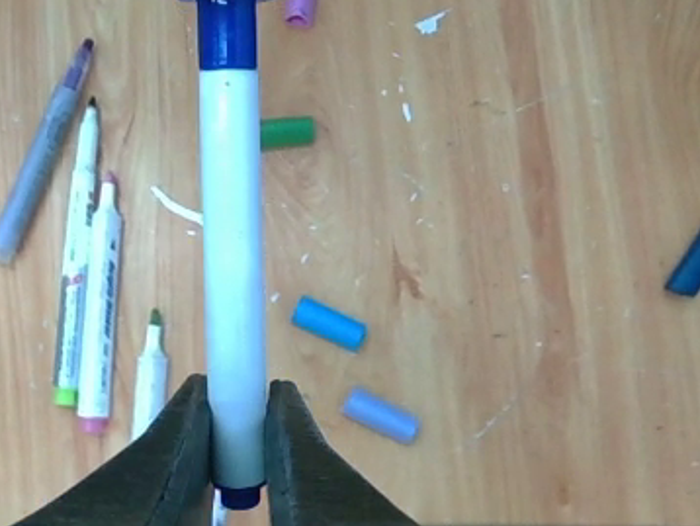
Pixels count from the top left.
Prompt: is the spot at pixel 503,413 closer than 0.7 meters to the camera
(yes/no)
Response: yes

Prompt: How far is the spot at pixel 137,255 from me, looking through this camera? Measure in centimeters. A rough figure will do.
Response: 32 centimeters

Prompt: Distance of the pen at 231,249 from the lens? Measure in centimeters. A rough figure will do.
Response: 12 centimeters

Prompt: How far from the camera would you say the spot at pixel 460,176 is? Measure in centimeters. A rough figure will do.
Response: 34 centimeters

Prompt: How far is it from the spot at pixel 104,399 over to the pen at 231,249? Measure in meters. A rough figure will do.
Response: 0.22 meters

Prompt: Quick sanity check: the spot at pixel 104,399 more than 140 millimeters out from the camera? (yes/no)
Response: yes

